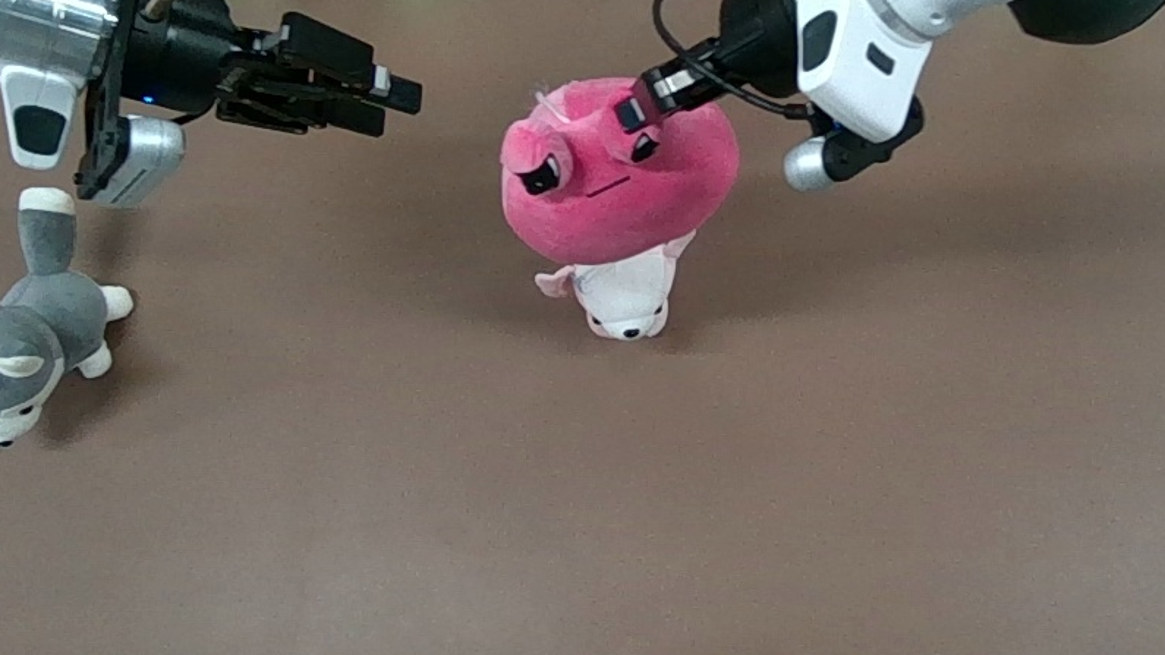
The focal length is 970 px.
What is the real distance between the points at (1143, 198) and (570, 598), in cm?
80.6
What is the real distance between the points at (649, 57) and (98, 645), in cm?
89.6
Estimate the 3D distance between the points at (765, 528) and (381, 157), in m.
0.647
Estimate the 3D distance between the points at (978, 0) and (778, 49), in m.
0.111
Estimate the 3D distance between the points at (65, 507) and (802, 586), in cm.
80.3
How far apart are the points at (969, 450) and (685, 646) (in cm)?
36.9
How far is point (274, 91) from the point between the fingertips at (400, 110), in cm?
9.6
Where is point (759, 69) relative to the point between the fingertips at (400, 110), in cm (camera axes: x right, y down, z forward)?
24.4, -0.4, -12.3
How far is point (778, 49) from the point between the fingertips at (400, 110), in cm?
28.9
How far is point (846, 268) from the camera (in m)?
1.135
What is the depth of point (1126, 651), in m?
0.981
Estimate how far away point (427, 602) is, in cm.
101.4
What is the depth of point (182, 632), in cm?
100.6
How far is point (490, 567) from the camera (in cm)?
102.6
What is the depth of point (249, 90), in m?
0.591
